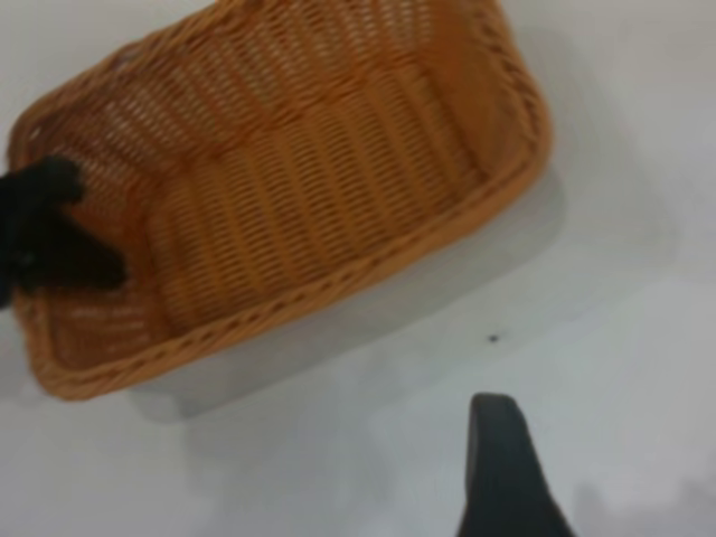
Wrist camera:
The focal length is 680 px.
checking depth order, the surface at (476, 462) or the surface at (395, 491) nearer the camera? Return JSON.
Answer:
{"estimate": "surface at (476, 462)"}
In this picture, how far from the camera is the surface at (660, 60) in centimetres? Return JSON.
Answer:
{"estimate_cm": 39.1}
what depth is the surface at (205, 368) at
Use centimetres. Return JSON.
Answer:
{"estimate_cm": 41.3}
Which is nearest the camera out of the surface at (603, 278) and the surface at (227, 120)? Return JSON.
Answer:
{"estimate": "surface at (603, 278)"}
Tell me the distance from the viewpoint to the surface at (417, 145). Use centimetres. Return JSON.
Answer:
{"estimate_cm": 40.5}
How far do you reckon the surface at (395, 491) is from the surface at (227, 120) in centimetres? Return JSON.
Answer:
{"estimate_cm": 24.7}
